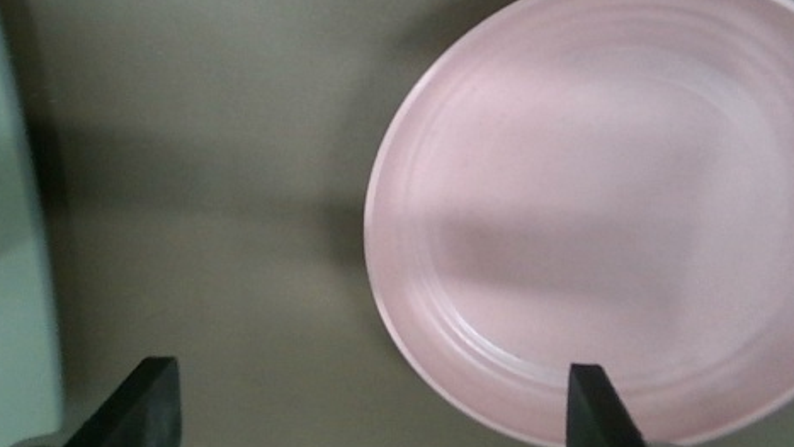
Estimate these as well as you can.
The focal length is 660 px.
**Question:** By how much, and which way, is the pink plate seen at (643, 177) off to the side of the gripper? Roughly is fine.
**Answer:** Right: 10 cm

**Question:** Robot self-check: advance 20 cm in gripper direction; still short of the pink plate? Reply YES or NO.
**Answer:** NO

